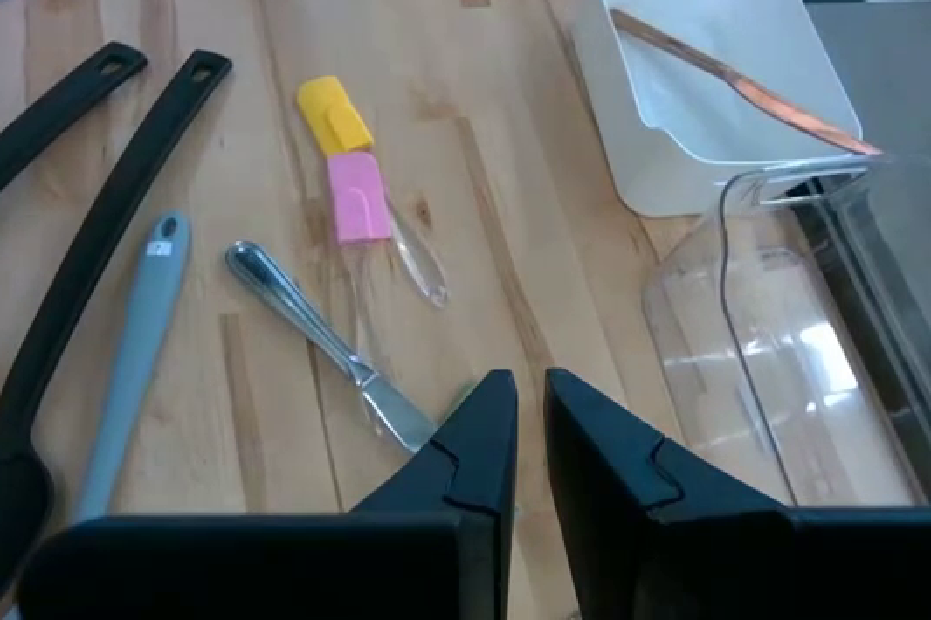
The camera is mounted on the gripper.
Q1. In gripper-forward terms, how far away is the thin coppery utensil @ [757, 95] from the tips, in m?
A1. The gripper's remaining advance to be level with the thin coppery utensil @ [757, 95] is 0.304 m.

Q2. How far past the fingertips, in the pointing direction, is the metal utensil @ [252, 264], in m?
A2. Ignoring sideways offset, the metal utensil @ [252, 264] is ahead of the fingertips along the tool axis by 0.209 m.

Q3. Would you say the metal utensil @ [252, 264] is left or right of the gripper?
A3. With the gripper as reference, the metal utensil @ [252, 264] sits to the left.

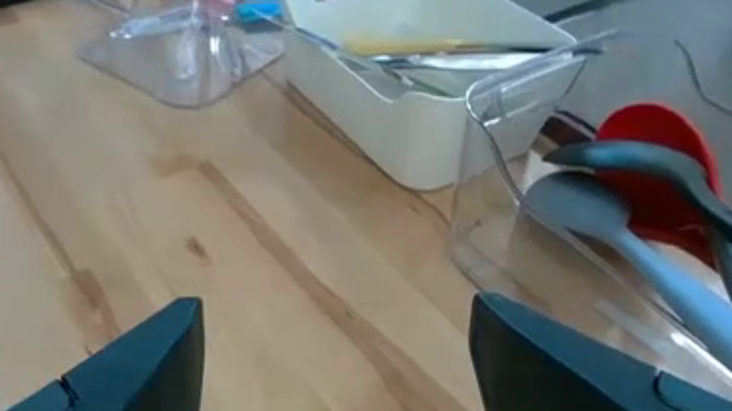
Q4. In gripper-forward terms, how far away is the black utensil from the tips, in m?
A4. The gripper's remaining advance to be level with the black utensil is 0.241 m.

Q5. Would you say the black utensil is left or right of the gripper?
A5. With the gripper as reference, the black utensil sits to the right.

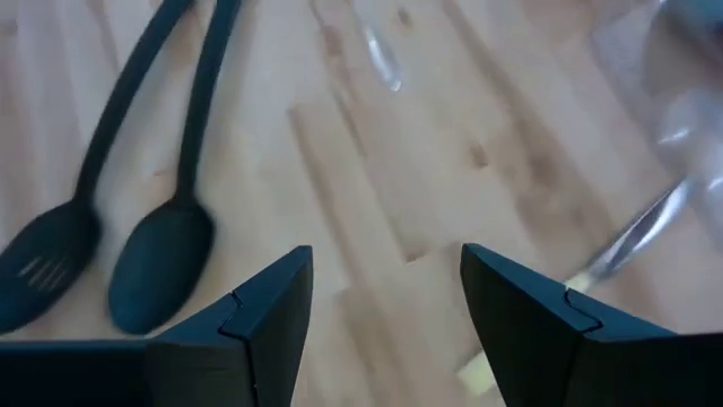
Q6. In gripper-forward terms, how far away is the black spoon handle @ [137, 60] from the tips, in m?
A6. The gripper's remaining advance to be level with the black spoon handle @ [137, 60] is 0.236 m.

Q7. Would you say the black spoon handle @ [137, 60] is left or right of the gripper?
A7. With the gripper as reference, the black spoon handle @ [137, 60] sits to the left.

